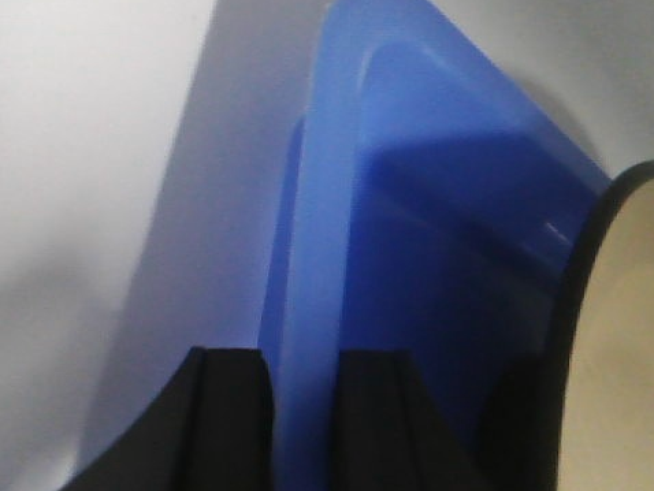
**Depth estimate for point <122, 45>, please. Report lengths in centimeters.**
15.5 cm.

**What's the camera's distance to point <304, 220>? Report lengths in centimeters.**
12.1 cm.

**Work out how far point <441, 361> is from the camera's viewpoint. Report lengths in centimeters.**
22.7 cm.

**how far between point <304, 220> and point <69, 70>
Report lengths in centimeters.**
6.6 cm.

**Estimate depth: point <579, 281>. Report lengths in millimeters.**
150 mm.

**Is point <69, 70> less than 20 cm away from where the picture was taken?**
Yes.

